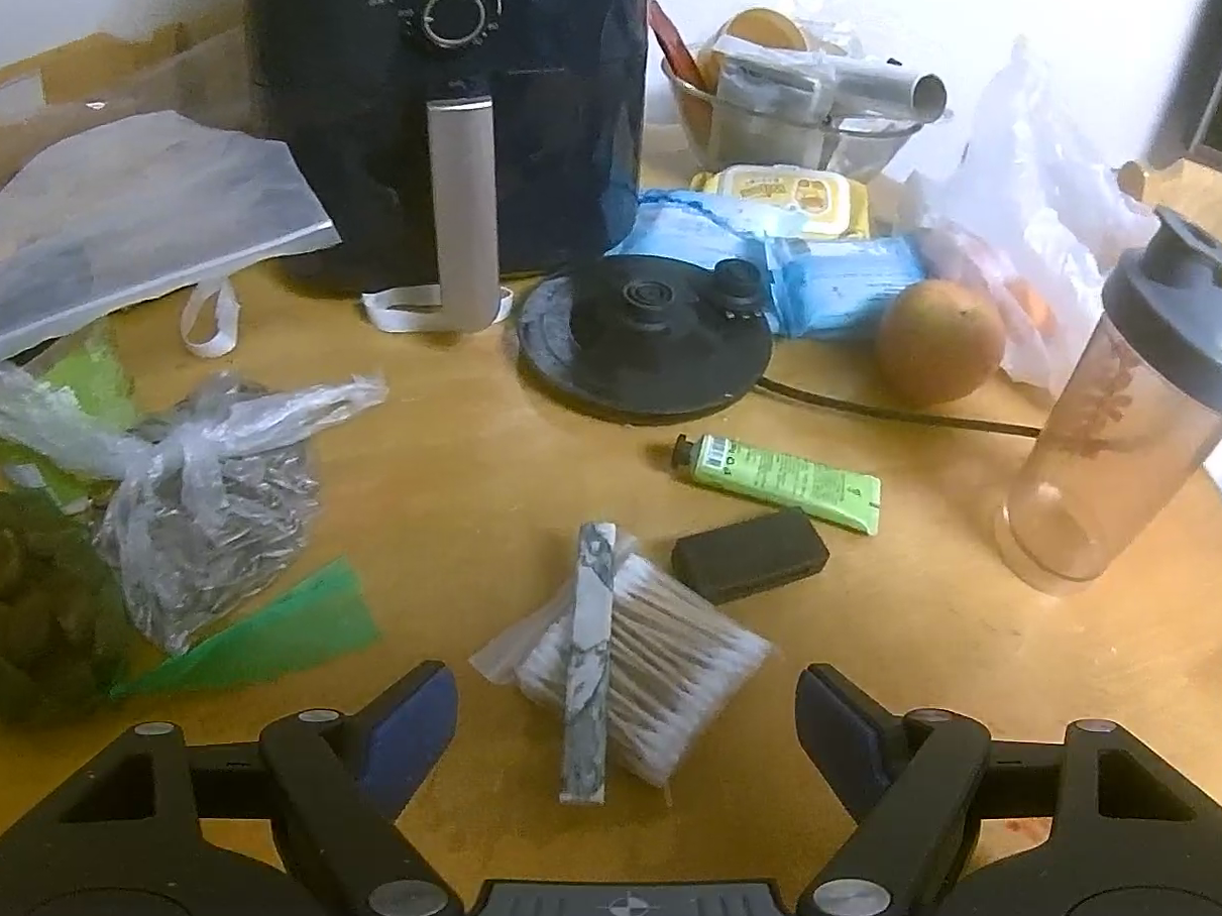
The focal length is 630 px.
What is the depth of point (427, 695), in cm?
11.0
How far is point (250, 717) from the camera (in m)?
0.164
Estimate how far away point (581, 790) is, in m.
0.155
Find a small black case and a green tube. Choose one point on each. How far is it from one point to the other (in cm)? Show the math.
Small black case: at (760, 554), depth ≈ 20.7 cm
Green tube: at (832, 494), depth ≈ 22.4 cm
Difference across the image ≈ 3.7 cm
Depth difference = 22.4 - 20.7 = 1.7 cm
Total distance = sqrt(difference across the image^2 + depth difference^2) = sqrt(3.7^2 + 1.7^2) = 4.1 cm
